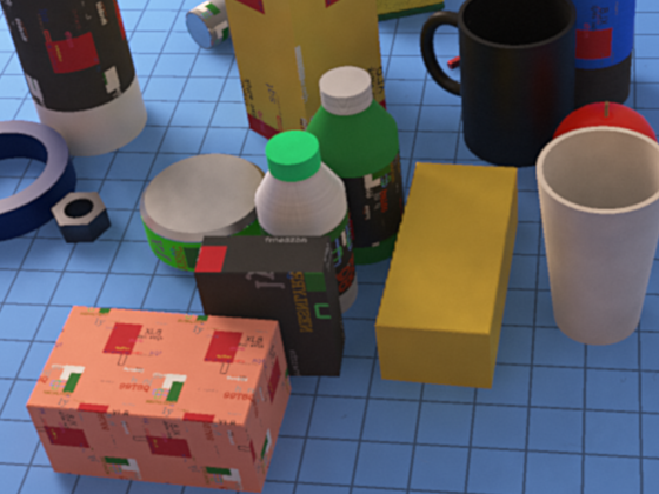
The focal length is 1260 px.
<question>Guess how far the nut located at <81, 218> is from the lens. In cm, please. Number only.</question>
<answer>83.2</answer>
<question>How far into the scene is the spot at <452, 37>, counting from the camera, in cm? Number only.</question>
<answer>96.7</answer>
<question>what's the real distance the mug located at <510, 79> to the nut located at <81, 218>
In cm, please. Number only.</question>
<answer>29.3</answer>
